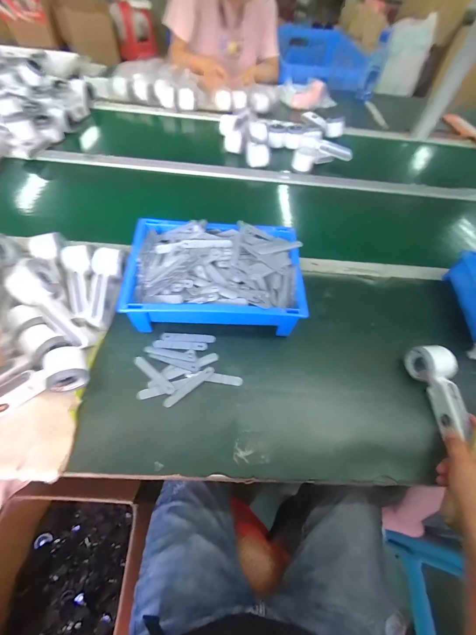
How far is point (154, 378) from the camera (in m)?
0.464
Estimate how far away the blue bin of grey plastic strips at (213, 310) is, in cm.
53.2
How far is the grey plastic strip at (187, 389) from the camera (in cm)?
46.5
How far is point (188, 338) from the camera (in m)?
0.512
